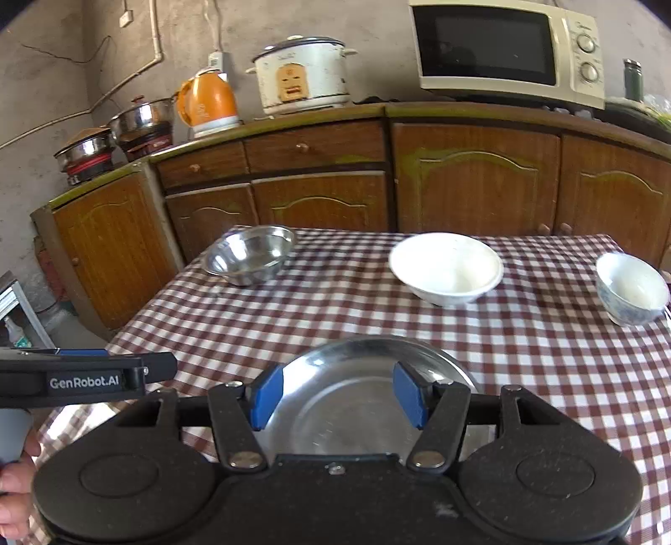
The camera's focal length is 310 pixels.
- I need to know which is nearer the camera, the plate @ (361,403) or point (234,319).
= plate @ (361,403)
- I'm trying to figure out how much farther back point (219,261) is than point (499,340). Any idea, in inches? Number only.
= 7.6
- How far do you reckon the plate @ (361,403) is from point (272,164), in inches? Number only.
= 25.6
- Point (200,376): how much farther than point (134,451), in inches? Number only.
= 11.6
